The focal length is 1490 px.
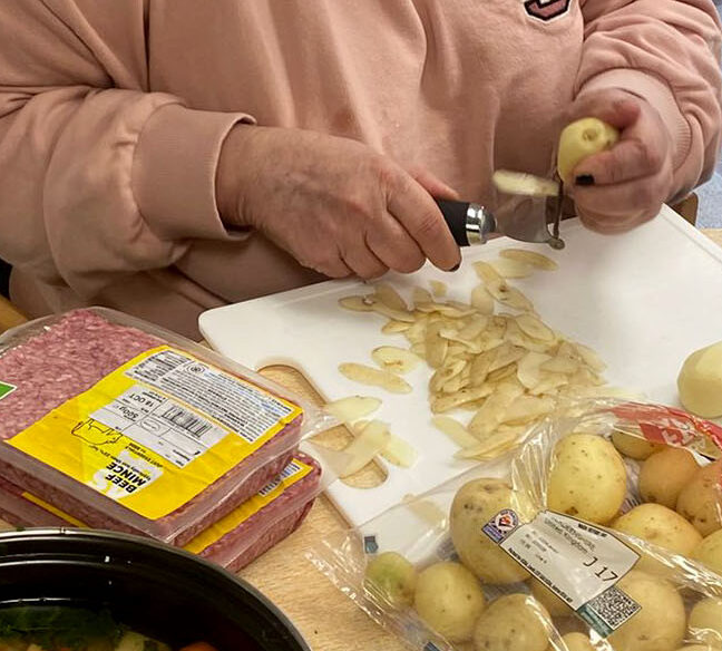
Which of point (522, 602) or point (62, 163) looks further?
point (62, 163)

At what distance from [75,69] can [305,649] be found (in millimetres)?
652

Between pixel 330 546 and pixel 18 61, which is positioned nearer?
pixel 330 546

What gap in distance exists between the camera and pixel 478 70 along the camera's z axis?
1.31 metres

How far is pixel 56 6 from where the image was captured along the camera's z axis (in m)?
1.13

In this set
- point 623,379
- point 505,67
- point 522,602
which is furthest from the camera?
point 505,67

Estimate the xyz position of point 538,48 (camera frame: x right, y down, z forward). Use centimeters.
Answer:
(16, -25, 132)

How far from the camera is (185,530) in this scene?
0.83 metres

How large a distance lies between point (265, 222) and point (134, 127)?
0.41 feet

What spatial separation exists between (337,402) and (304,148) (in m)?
0.21

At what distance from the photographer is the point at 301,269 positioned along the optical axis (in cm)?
122

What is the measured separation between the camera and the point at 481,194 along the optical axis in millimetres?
1376

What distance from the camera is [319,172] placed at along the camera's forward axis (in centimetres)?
112

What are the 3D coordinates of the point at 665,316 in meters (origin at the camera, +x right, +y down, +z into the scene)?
(0.23, -0.01, 1.15)

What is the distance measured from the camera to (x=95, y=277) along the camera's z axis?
120 centimetres

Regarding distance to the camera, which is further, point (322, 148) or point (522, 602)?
point (322, 148)

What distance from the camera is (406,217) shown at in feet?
3.63

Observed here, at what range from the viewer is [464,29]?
1.28 metres

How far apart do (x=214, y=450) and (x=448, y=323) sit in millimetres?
303

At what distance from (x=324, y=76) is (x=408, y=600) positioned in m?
0.52

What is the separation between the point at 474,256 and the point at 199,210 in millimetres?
225

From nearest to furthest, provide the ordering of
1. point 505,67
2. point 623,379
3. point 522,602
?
point 522,602, point 623,379, point 505,67

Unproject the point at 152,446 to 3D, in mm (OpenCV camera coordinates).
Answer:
(-119, 68, 850)
